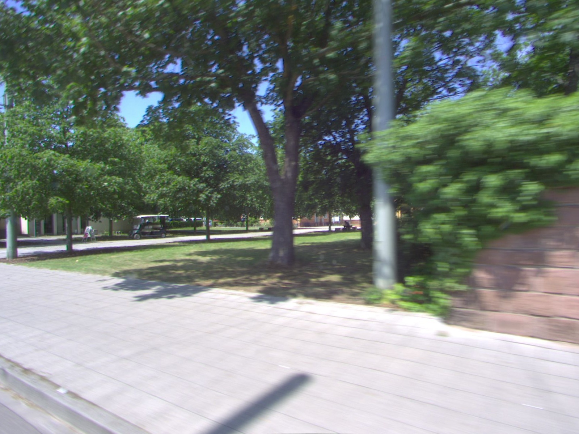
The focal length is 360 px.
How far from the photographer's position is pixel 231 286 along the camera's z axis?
712 cm

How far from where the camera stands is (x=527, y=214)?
339 centimetres

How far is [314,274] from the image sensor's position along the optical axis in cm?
833

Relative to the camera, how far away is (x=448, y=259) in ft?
13.0

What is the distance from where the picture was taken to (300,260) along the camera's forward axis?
960 cm

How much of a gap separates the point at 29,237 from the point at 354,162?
28.8 metres

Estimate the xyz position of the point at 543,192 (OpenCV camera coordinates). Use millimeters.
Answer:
(2468, -225, 3318)

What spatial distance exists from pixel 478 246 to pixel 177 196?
1992 cm

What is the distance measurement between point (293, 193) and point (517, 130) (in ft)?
21.8

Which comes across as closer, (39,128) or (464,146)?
(464,146)

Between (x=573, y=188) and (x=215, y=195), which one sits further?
(x=215, y=195)

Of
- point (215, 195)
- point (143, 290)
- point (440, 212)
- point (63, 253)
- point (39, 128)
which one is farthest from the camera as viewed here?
point (215, 195)

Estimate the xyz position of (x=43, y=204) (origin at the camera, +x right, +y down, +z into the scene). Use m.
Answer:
(-10.28, -0.50, 15.57)

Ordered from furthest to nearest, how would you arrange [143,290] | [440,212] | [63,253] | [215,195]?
[215,195] > [63,253] > [143,290] > [440,212]

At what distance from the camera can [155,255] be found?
14156mm

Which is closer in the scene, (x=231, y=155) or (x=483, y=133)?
(x=483, y=133)

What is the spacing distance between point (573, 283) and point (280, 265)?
21.7ft

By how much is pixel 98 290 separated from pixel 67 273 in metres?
3.47

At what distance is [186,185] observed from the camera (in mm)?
20917

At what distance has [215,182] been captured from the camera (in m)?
27.5

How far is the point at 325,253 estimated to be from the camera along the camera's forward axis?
44.2ft

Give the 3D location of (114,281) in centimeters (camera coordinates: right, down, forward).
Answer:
(-391, 141, 818)

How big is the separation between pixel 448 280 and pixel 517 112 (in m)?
1.83
